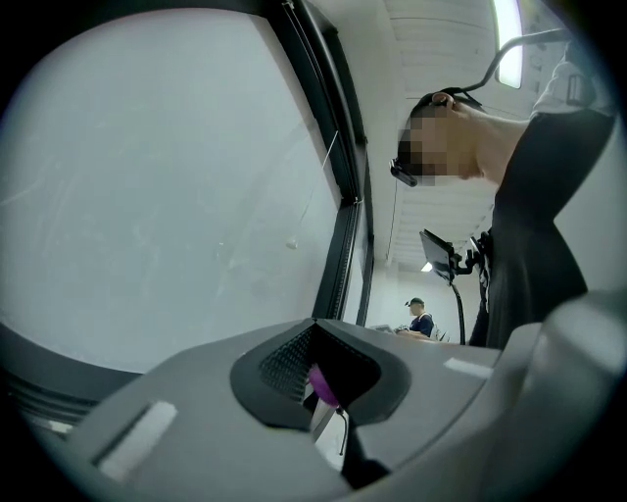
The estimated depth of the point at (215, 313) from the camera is 19.2 centimetres.
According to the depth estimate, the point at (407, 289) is 338.6 centimetres from the camera.
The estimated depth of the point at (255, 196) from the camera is 24.6 centimetres.
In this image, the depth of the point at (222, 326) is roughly 20.3 centimetres.
